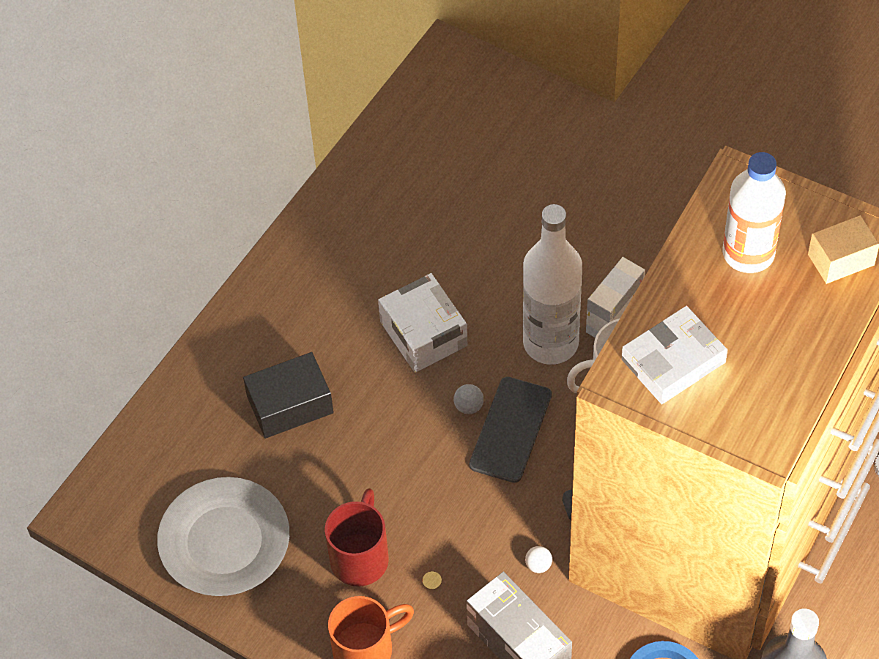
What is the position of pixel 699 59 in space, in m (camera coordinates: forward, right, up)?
(3.304, 0.382, 0.397)

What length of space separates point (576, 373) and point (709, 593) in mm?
382

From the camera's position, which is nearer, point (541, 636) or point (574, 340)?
point (541, 636)

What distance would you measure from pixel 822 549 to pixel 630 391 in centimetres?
54.0

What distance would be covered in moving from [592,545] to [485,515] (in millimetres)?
217

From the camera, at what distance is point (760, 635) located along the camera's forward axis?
2755 mm

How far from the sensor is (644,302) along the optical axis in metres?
2.530

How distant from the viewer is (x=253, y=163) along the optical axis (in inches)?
160.61

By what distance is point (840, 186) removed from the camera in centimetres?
317.6

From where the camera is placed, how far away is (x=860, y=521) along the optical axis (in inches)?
114.03

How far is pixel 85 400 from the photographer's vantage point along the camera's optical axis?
150.64 inches

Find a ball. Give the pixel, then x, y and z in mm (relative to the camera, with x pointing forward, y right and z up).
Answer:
[538,559], at (2846, 126, -292)

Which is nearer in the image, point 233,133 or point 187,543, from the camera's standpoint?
point 187,543

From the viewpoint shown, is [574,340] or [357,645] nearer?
[357,645]

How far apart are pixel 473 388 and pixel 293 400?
23.9 centimetres

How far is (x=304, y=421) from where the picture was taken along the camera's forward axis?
299.0 centimetres

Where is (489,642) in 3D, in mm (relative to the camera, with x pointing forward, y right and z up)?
(2801, 63, -391)

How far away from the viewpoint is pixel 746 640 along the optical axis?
8.985 ft
